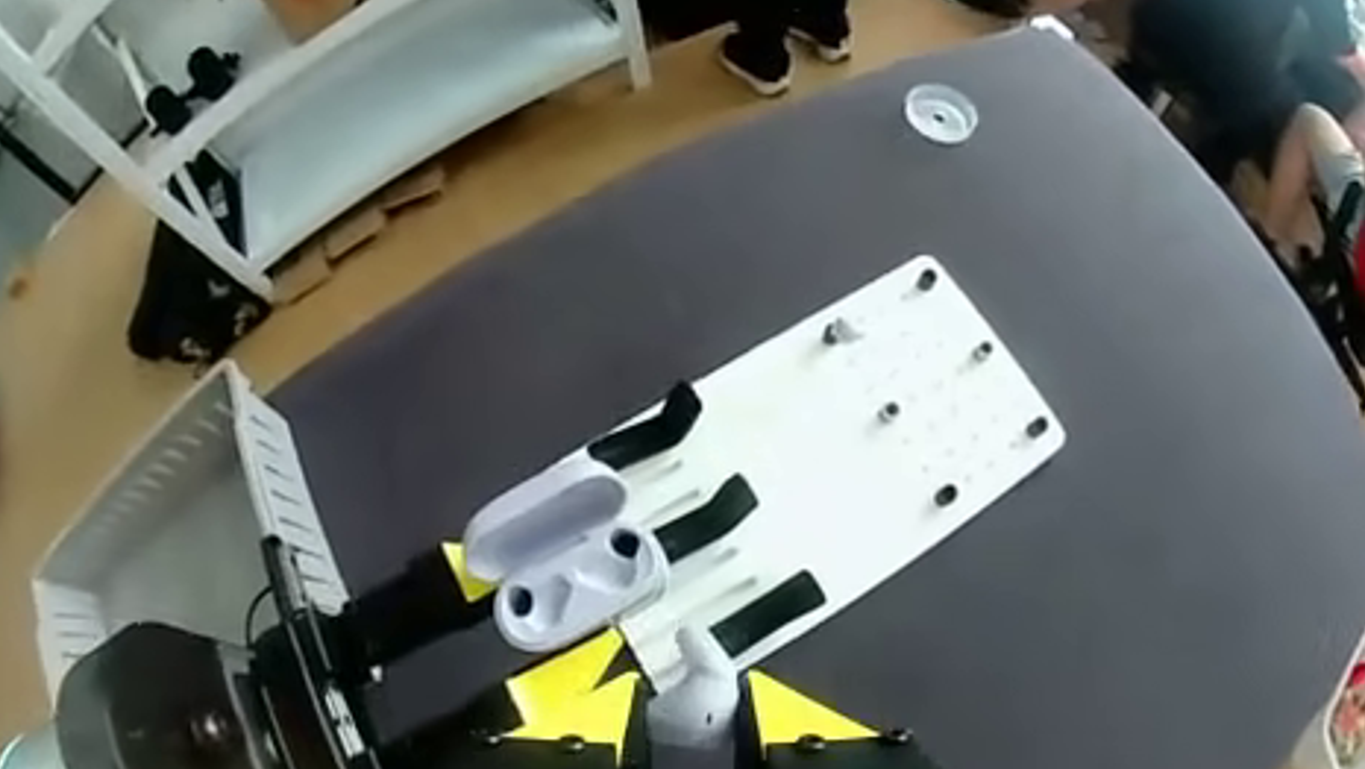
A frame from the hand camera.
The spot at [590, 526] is 19.1 centimeters above the table.
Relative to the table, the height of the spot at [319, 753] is 19.9 centimeters.
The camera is 35.5 centimeters above the table.
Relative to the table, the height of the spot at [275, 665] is 19.9 centimeters.
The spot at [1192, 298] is 0.0 centimeters above the table.
